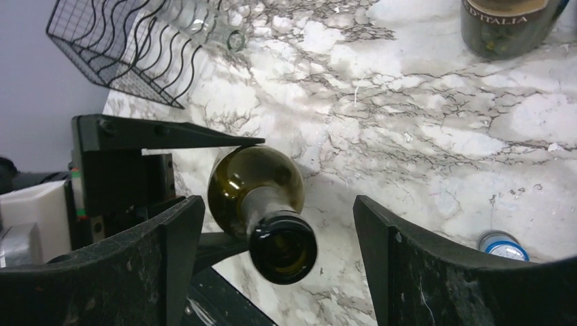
fingertips → the wine bottle at 255,183 (millimeters) ... 51
